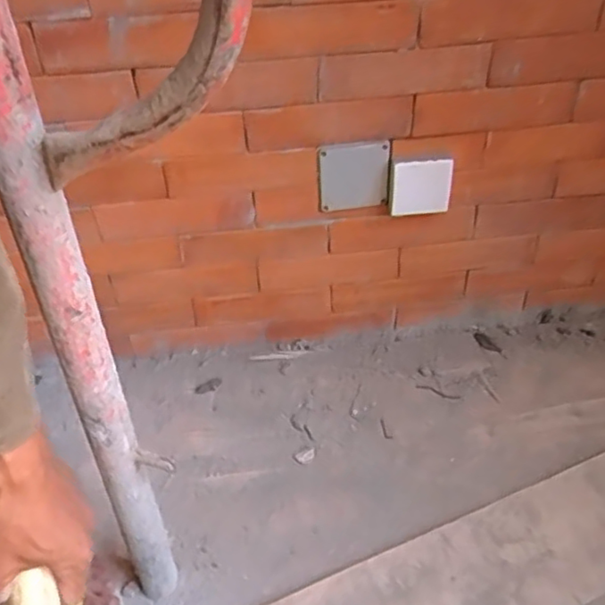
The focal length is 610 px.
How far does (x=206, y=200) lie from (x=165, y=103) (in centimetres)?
54.5

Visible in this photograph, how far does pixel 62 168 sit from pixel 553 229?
819 millimetres

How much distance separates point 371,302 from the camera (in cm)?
105.8

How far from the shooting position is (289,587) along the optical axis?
74.5cm

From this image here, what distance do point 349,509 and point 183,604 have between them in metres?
0.239

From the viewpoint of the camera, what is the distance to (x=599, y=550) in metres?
0.766

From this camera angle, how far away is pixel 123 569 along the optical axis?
78.1cm

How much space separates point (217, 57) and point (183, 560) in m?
0.669

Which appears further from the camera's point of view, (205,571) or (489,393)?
(489,393)

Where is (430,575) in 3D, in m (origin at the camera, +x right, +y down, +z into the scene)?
(0.157, 0.335, 0.751)

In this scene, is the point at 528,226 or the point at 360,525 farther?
the point at 528,226

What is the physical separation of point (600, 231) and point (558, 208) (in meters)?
0.106

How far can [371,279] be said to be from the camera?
1.026 meters

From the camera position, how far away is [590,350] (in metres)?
1.050

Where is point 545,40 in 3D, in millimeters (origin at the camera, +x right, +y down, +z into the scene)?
(330, -355, 829)

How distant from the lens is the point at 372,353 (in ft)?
3.461

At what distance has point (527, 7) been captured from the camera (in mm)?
769

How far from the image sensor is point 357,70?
78.4 cm

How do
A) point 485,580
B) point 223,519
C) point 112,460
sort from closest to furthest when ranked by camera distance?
point 112,460 → point 485,580 → point 223,519

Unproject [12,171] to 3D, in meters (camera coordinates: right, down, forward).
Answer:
(-0.196, -0.088, 0.413)

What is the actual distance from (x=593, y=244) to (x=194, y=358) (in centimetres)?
70.4

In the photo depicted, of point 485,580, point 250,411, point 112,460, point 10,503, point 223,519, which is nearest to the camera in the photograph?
point 10,503

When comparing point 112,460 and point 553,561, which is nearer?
point 112,460
